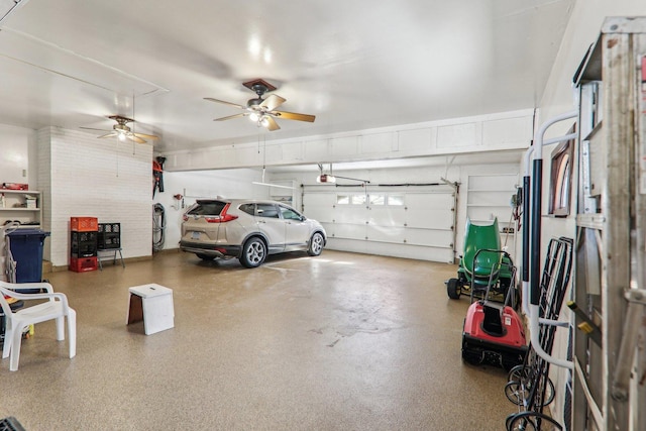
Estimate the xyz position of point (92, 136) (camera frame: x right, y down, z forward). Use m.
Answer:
(-4.80, -1.64, 6.31)

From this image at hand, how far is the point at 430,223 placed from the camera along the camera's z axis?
822 cm

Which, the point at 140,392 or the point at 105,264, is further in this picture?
the point at 105,264

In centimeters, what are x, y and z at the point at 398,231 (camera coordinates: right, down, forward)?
(217, 47, 874)

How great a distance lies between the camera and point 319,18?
7.57 feet

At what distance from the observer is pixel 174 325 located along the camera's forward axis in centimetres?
334

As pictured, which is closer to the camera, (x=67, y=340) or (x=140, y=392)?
(x=140, y=392)

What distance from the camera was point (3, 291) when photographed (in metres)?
2.60

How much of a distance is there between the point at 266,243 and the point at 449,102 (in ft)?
15.3

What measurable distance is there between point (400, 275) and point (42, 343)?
18.1 ft

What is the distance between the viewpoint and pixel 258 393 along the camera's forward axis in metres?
2.18

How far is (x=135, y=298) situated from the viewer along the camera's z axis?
341 centimetres

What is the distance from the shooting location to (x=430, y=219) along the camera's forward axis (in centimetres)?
823

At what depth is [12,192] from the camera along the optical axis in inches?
220

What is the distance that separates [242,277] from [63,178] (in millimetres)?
4056

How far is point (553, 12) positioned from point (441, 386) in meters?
2.83

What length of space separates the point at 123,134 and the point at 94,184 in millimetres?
2143

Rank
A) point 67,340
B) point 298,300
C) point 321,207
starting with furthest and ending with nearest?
point 321,207 → point 298,300 → point 67,340

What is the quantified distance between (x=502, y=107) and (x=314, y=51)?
108 inches

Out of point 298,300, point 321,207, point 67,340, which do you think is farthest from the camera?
point 321,207

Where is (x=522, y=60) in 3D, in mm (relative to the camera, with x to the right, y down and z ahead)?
(1842, -1437, 2805)

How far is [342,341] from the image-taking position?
10.1 feet

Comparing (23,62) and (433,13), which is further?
(23,62)
